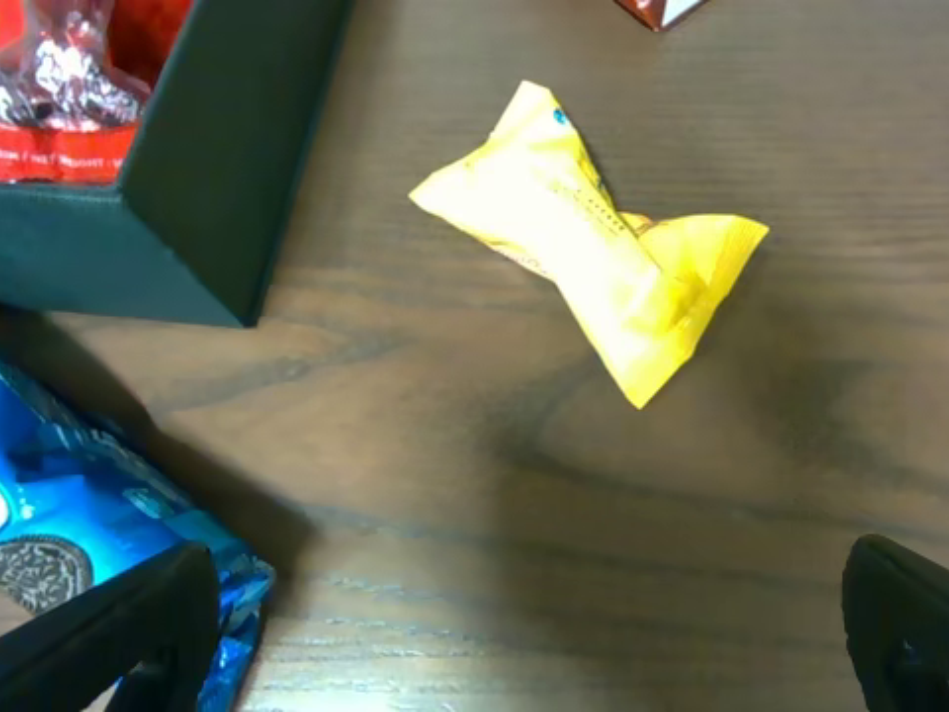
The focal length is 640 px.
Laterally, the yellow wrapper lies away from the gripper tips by 3.4 cm right.
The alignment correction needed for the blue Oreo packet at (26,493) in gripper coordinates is 12.9 cm left and 3.1 cm down.
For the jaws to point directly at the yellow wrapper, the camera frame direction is up.
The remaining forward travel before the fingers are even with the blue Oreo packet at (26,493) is 6.3 cm.
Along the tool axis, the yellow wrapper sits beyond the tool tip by 10.7 cm.
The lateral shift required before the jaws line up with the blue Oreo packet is 12.9 cm left.
